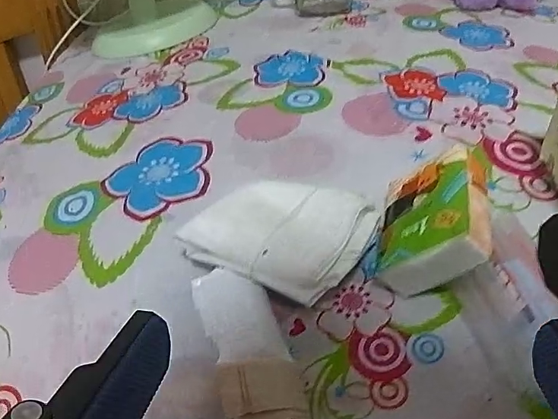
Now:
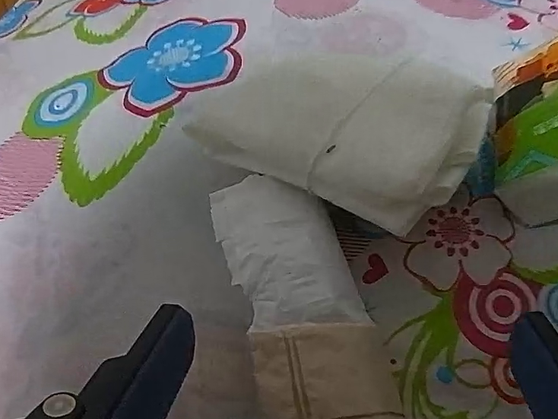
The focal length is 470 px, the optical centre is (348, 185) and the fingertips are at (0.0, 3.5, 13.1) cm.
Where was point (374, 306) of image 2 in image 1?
[296, 350]
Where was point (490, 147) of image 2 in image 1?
[379, 243]
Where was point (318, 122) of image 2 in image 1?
[258, 232]
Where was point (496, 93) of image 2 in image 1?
[387, 203]
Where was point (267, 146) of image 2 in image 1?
[225, 248]
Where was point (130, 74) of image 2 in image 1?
[126, 186]
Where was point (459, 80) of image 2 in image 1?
[354, 199]
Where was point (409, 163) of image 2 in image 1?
[313, 258]
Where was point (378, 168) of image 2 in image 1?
[293, 263]
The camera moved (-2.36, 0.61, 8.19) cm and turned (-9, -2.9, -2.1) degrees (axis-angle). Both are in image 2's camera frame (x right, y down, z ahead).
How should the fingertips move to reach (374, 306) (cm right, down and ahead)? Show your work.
Match in image 1: (296, 350)
Lens distortion: too large to triangulate
Depth by eye ≈ 13.8 cm
Right of the camera = (x - centre x) * depth / focal length = (374 - 348) * 13.8 / 470 = 0.8 cm
Down from the camera = (y - centre y) * depth / focal length = (306 - 185) * 13.8 / 470 = 3.6 cm
From the fingertips = (right, down, depth) - fingertips = (0.8, 3.6, 13.8) - (0.0, 3.5, 13.1) = (0.8, 0.1, 0.7) cm
Would closing now pinch that exact spot? maybe
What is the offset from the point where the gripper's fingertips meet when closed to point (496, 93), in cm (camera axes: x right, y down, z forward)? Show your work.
Match in image 1: (387, 203)
Lens distortion: too large to triangulate
Depth by eye ≈ 17.9 cm
Right of the camera ≈ 5.9 cm
Down from the camera ≈ -3.7 cm
From the fingertips = (right, down, depth) - fingertips = (5.9, -3.7, 17.9) - (0.0, 3.5, 13.1) = (5.9, -7.2, 4.8) cm
Would closing now pinch that exact spot? no
